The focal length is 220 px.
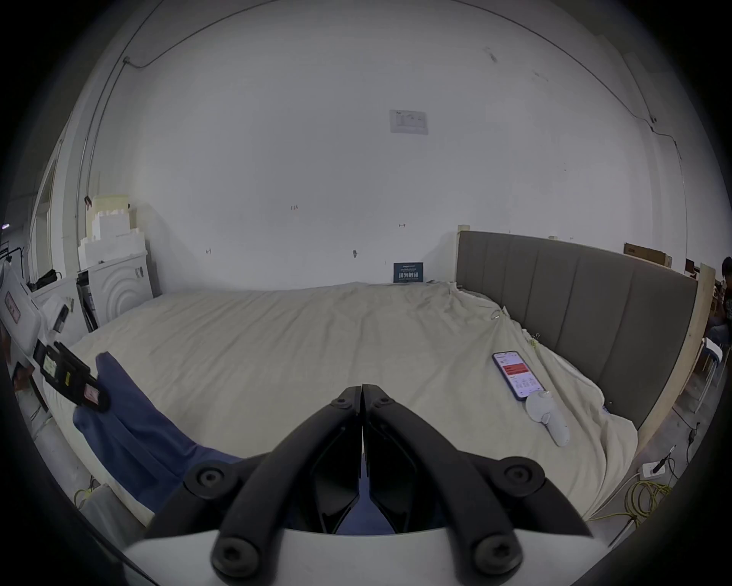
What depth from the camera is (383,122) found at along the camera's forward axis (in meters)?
0.99

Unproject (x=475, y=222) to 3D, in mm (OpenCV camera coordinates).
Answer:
(669, -432, 1176)

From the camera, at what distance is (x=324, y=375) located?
47.0cm

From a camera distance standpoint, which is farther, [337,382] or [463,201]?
[463,201]

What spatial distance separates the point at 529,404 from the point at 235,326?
2.938 feet

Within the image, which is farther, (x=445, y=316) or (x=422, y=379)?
(x=445, y=316)

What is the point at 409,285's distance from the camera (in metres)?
1.15

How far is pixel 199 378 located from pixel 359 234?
3.359 feet

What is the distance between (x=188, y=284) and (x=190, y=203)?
1.886 feet

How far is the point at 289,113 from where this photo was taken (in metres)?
0.94

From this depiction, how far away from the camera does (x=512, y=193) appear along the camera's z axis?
111.4 cm

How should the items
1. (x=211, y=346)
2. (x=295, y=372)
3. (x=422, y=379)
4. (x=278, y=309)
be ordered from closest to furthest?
(x=422, y=379) → (x=295, y=372) → (x=211, y=346) → (x=278, y=309)

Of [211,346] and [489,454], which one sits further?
[211,346]

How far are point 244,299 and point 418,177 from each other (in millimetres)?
1162

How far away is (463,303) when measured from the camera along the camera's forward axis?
2.672 ft

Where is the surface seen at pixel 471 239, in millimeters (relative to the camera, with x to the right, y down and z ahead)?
(511, -265, 954)

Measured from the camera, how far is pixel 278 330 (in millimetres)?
670

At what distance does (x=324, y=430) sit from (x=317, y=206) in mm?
1225

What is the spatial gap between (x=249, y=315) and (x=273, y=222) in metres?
0.61

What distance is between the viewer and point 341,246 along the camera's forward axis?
120.7cm

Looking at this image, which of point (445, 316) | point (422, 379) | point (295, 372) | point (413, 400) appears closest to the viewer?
point (413, 400)

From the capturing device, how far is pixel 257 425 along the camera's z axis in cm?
31.8

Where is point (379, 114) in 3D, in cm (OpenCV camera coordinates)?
(7.5, -103.8, 97.6)
